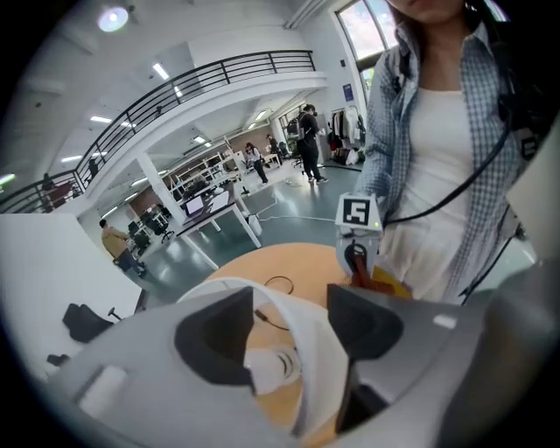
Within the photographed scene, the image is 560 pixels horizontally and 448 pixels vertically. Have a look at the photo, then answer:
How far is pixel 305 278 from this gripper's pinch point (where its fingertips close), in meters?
0.372

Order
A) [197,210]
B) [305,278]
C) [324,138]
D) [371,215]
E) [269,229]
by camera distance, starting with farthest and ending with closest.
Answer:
[324,138] > [269,229] > [197,210] > [305,278] > [371,215]

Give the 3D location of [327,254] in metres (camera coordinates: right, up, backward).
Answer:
(0.162, -0.123, -0.483)

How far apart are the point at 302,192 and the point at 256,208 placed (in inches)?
36.77

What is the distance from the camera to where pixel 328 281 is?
408mm

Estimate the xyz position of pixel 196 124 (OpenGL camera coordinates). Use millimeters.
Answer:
(-2076, 2278, -2303)

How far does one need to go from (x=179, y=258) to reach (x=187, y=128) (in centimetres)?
290.3

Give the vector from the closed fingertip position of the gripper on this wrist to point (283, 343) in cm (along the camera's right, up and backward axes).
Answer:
(-1.2, -30.0, -19.2)

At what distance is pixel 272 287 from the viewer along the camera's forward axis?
0.462m

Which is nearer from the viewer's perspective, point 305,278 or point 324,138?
point 305,278

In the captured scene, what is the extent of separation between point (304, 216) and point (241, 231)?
105.4 cm

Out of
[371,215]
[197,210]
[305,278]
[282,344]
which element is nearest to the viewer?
[371,215]

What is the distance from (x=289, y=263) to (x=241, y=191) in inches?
139.61

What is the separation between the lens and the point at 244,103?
2417 mm

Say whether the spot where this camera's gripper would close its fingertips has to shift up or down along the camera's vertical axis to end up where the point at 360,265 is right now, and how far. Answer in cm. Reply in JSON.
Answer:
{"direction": "down", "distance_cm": 4.4}

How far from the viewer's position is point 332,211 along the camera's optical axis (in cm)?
173.0

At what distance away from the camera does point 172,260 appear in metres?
2.272

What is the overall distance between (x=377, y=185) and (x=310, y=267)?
35.0 cm

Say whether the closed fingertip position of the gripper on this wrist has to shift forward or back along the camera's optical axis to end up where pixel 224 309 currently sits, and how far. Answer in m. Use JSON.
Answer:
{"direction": "back", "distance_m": 0.058}

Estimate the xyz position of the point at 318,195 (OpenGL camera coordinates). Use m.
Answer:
(0.563, 0.447, -2.151)

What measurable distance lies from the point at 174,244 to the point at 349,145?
497.6cm

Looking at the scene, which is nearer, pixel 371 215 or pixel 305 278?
pixel 371 215

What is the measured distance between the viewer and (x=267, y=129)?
4.722 meters

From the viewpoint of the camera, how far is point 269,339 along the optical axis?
32.1 centimetres

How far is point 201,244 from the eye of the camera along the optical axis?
2.203m

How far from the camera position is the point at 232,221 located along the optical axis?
8.020 feet
